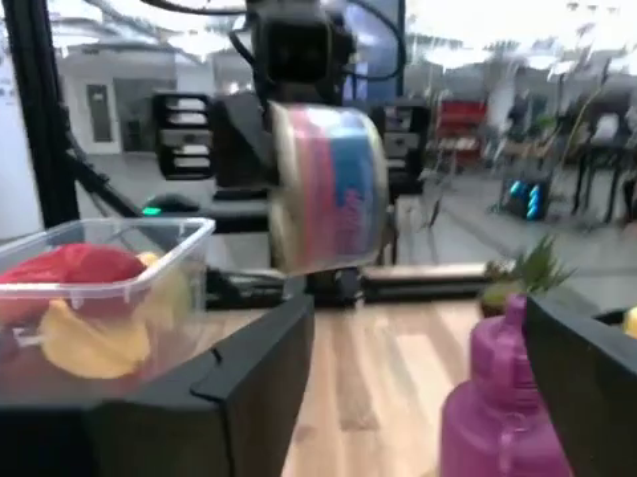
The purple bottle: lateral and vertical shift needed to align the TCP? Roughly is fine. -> right 48 millimeters, then down 109 millimeters
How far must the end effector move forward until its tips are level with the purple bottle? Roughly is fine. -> 67 millimeters
